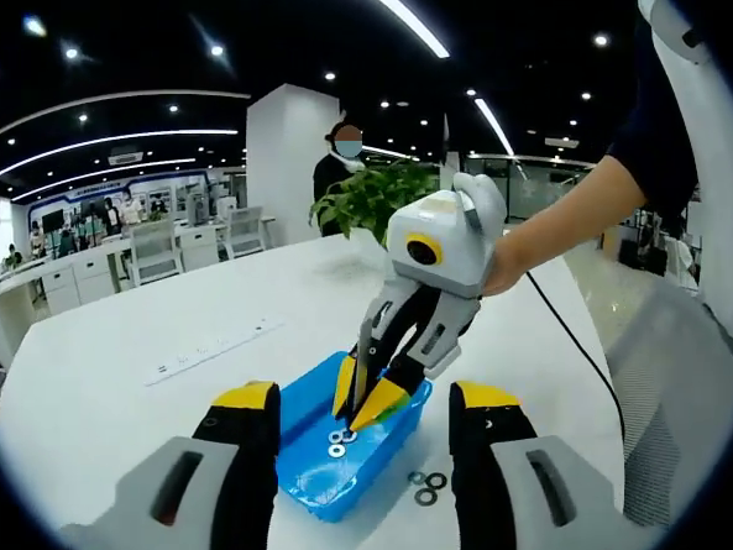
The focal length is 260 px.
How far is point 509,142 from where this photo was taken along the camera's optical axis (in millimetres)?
4685

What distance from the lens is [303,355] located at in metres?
0.38

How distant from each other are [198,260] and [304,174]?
1.78 metres

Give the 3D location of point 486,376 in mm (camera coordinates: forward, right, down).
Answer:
(310, 163, 139)

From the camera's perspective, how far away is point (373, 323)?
8.08 inches

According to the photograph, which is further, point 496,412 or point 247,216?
point 247,216

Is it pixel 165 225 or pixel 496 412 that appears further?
pixel 165 225

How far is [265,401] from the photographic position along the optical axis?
0.275 feet

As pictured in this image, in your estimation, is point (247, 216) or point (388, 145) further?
point (388, 145)

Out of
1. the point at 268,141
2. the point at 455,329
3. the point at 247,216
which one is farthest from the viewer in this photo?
the point at 268,141

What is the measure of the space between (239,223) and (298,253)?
6.479 feet

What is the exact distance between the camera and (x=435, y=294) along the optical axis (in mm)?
209

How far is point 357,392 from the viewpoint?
6.67 inches

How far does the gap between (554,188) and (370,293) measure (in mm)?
6064

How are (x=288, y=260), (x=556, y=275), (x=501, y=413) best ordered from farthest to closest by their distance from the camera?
(x=288, y=260), (x=556, y=275), (x=501, y=413)

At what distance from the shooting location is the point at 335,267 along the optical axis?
829 mm

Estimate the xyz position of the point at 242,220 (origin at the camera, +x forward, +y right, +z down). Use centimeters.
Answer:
(262.0, -137.0, -59.8)

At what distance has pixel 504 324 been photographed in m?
0.44

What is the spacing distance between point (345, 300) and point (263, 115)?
363.0cm

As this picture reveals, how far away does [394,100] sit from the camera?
12.117 ft

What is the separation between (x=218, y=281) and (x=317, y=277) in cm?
31.5

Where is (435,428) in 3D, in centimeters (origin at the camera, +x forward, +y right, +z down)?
(23.7, 7.4, 16.4)

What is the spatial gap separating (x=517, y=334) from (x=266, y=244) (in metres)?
2.94
